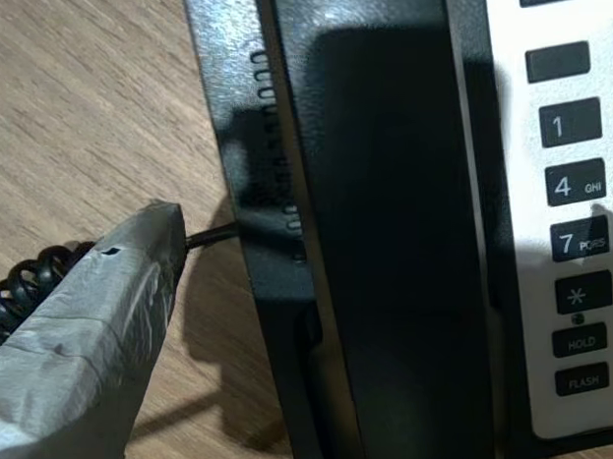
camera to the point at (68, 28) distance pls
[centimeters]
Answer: 21.6 centimeters
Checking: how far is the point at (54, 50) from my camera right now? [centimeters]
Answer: 21.7 centimeters
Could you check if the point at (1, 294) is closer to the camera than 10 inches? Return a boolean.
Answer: true
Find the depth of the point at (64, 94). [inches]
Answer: 8.6 inches
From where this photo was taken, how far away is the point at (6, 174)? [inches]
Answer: 8.8 inches
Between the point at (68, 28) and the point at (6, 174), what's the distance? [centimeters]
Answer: 5.2 centimeters
